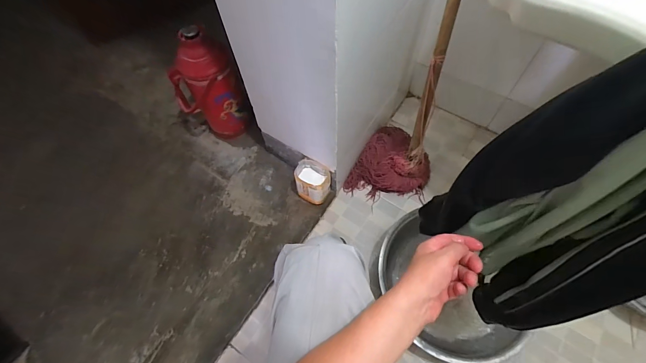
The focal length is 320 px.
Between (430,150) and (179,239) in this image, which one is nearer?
(179,239)

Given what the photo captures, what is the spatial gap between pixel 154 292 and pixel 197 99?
1.895ft

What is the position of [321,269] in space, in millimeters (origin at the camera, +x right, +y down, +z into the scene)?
(-1, 113, 406)

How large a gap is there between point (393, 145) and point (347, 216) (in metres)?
0.271

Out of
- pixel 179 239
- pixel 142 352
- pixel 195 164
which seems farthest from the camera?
pixel 195 164

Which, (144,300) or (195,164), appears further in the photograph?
(195,164)

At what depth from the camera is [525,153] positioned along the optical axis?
369mm

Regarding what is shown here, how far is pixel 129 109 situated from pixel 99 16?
39.5 cm

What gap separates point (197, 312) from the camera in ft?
2.877

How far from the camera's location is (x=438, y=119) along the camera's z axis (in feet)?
3.775

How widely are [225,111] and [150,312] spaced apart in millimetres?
625

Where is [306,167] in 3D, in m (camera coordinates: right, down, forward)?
(-0.052, -0.044, 0.985)

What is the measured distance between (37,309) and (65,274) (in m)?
0.136

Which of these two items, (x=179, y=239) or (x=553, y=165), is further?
(x=179, y=239)

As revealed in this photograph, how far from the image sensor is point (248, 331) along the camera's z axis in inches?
33.67

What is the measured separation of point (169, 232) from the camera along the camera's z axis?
98.5 cm

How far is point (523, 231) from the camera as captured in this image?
0.436 m

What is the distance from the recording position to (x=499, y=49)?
95.4 cm

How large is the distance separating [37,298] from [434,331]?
3.555ft

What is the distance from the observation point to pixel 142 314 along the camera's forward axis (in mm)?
872

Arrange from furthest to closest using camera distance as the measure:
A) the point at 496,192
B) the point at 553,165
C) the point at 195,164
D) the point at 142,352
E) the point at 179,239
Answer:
the point at 195,164 > the point at 179,239 > the point at 142,352 > the point at 496,192 > the point at 553,165

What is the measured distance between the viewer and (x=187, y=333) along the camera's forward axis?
852mm

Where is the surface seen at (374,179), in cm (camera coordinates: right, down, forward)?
(16.3, -0.7, 100.5)
